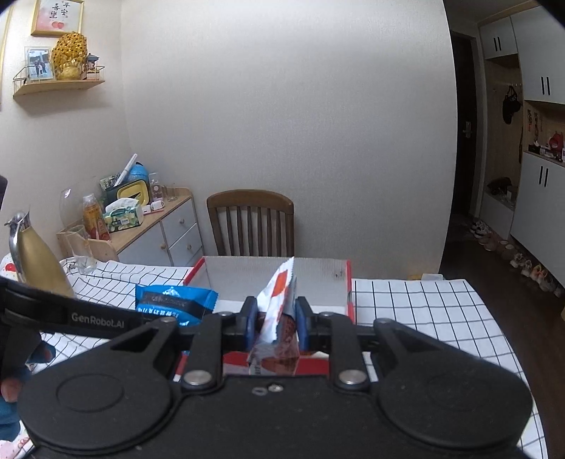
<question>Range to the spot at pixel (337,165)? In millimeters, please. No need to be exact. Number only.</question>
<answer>1086</answer>
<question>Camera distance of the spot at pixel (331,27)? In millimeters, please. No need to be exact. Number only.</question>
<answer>806</answer>
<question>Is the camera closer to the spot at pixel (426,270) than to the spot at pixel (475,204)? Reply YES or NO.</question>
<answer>YES.</answer>
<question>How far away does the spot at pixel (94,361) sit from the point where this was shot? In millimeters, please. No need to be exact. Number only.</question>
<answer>53</answer>
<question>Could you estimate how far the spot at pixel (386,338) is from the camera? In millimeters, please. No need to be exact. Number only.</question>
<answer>76</answer>
